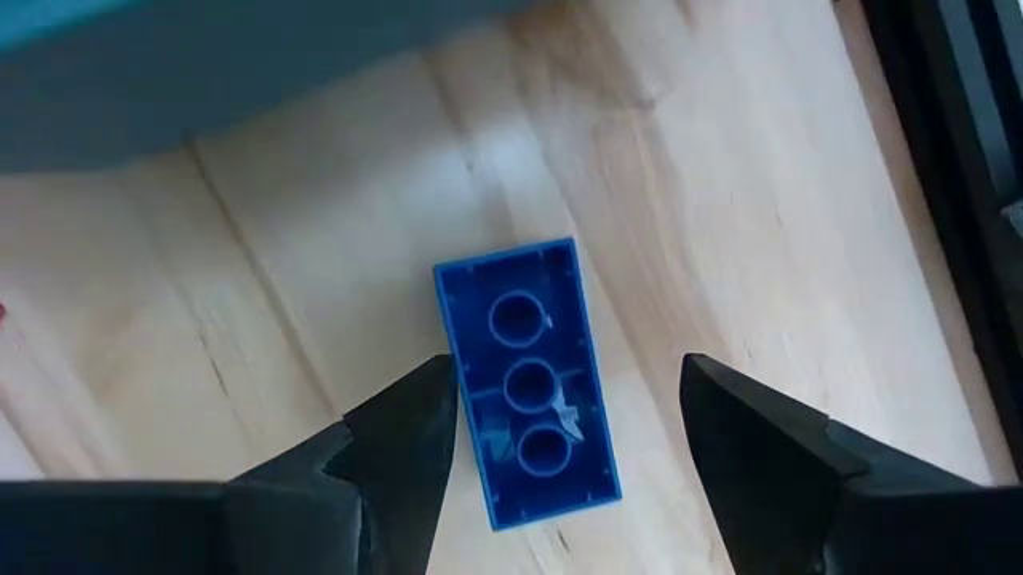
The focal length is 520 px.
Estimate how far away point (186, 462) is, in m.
0.13
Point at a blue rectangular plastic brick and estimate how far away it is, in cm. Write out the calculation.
Pixel: (509, 293)
Edge pixels: (502, 252), (558, 513)
Size in pixels = √((558 − 502)² + (513 − 252)²) = 267 px
Real size ≈ 6.3 cm
Depth = focal length × real size ÷ size in pixels = 520 × 6.3 ÷ 267 = 12.3 cm
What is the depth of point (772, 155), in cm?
14.1
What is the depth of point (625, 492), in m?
0.14
